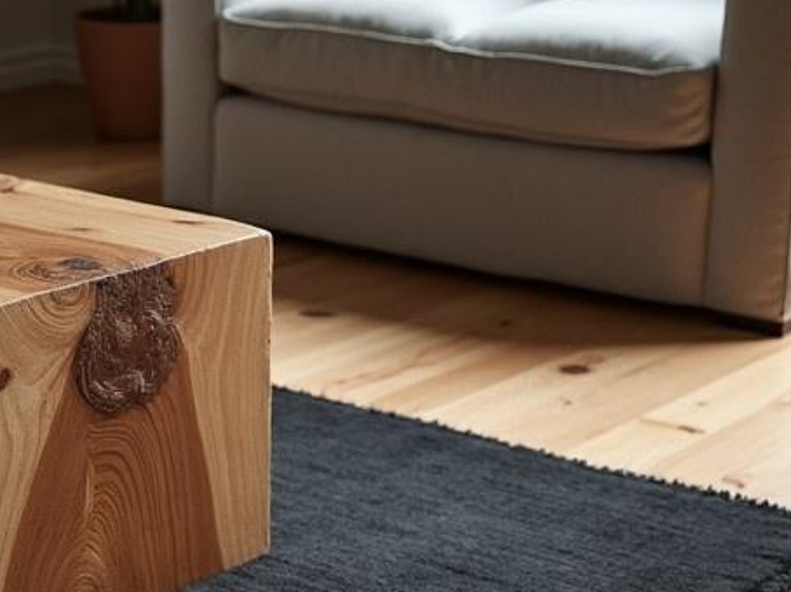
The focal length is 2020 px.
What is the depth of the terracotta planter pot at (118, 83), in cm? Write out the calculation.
Opposite edges: (118, 12), (118, 142)
Physical span ≈ 29.6 cm
Span in the image = 142 - 12 = 130 px
Depth = focal length × physical span / span in the image = 2020 × 29.6 / 130 = 459.9 cm
